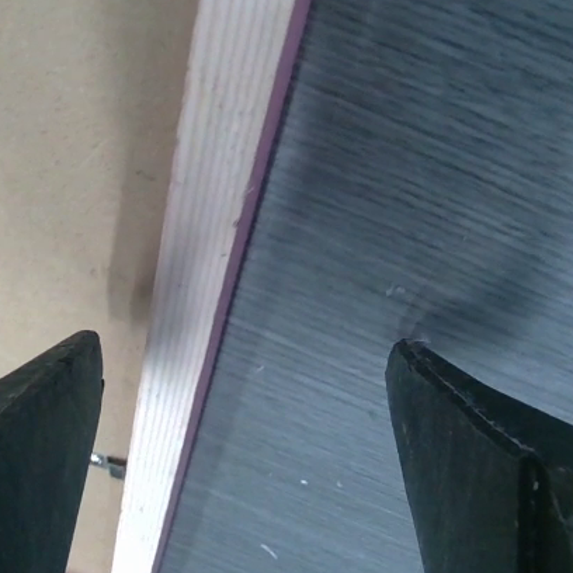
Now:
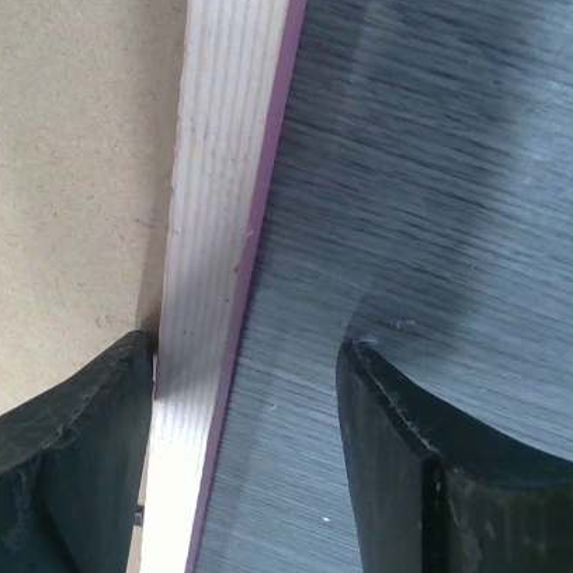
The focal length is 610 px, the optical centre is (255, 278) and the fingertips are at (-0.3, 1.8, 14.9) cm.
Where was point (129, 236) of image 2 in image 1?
[131, 188]
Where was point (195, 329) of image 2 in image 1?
[191, 283]
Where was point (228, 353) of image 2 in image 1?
[219, 311]
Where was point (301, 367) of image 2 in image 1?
[291, 330]
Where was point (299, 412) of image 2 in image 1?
[285, 374]
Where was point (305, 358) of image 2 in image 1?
[295, 321]
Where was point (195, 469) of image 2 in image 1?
[180, 425]
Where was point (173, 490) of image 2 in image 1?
[157, 445]
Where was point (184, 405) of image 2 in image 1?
[174, 358]
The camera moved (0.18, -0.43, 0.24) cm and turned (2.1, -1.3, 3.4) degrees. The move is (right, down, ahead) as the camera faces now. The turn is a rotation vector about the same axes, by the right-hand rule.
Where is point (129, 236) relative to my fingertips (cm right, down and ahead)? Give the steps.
Same point in image 1: (131, 188)
Lens distortion: small
With the camera's turn undone = (131, 188) rotated by (-2.1, 1.3, -3.4) degrees = (141, 218)
Parallax in y = 218 - 236 = -18 px
Pixels from centre = 218 - 278 = -60 px
Depth = (focal length × move down - pixels from centre × move ahead) / parallax = (610 × (-0.43) - (-60) × 0.24) / (-18) = (-262.3 - (-14.4)) / (-18) = -247.9 / (-18) = 13.8 cm
Right of the camera = (x - centre x) × depth / focal length = (129 - 255) × 13.8 / 610 = -2.9 cm
Down from the camera = (y - centre y) × depth / focal length = (236 - 278) × 13.8 / 610 = -1.0 cm
Offset = (right, down, depth) - fingertips = (-2.9, -1.0, 13.8) - (-0.3, 1.8, 14.9) = (-2.6, -2.8, -1.1) cm
Between the fingers? no
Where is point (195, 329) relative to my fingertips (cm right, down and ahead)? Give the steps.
Same point in image 1: (191, 283)
Lens distortion: small
With the camera's turn undone = (191, 283) rotated by (-2.1, 1.3, -3.4) degrees = (206, 309)
Parallax in y = 309 - 329 = -20 px
Pixels from centre = 309 - 278 = 31 px
Depth = (focal length × move down - pixels from centre × move ahead) / parallax = (610 × (-0.43) - 31 × 0.24) / (-20) = (-262.3 - 7.44) / (-20) = -269.74 / (-20) = 13.5 cm
Right of the camera = (x - centre x) × depth / focal length = (195 - 255) × 13.5 / 610 = -1.3 cm
Down from the camera = (y - centre y) × depth / focal length = (329 - 278) × 13.5 / 610 = 1.1 cm
Offset = (right, down, depth) - fingertips = (-1.3, 1.1, 13.5) - (-0.3, 1.8, 14.9) = (-1.0, -0.7, -1.4) cm
Between the fingers? maybe
